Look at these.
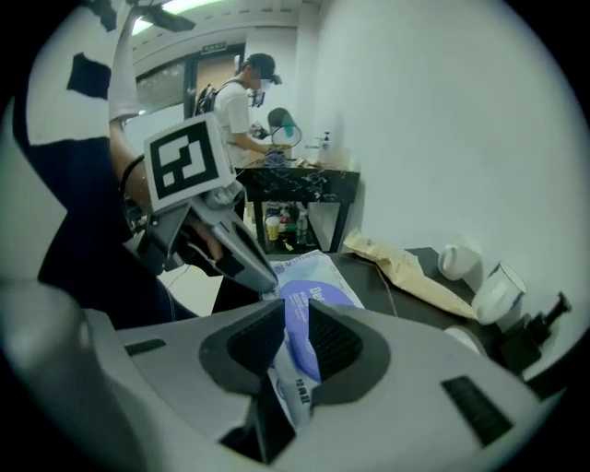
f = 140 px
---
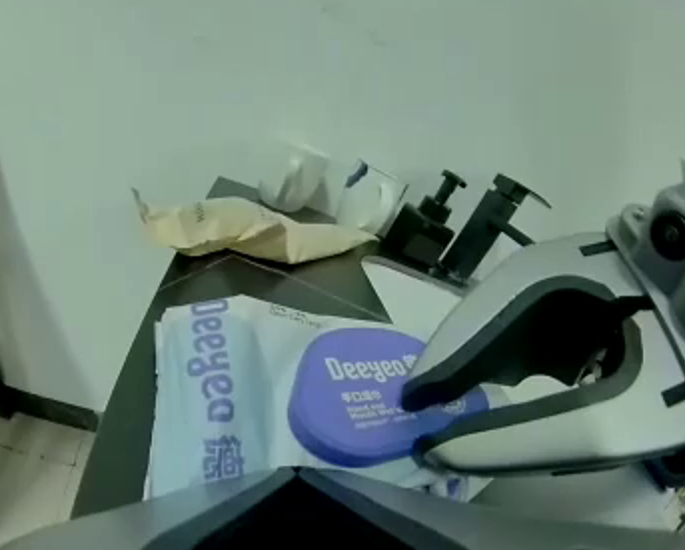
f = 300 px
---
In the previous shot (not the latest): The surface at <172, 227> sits 84 millimetres from the camera.
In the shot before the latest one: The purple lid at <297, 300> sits 142 millimetres from the camera.
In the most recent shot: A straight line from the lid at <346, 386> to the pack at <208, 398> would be 58 millimetres long.
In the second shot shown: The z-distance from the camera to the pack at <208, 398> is 89 millimetres.
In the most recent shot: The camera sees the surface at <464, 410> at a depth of 137 millimetres.
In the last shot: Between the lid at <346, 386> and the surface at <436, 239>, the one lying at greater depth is the surface at <436, 239>.
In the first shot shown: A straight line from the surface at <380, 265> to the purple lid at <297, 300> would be 158 millimetres long.
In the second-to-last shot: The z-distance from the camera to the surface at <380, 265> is 211 millimetres.
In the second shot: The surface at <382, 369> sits 147 millimetres from the camera.
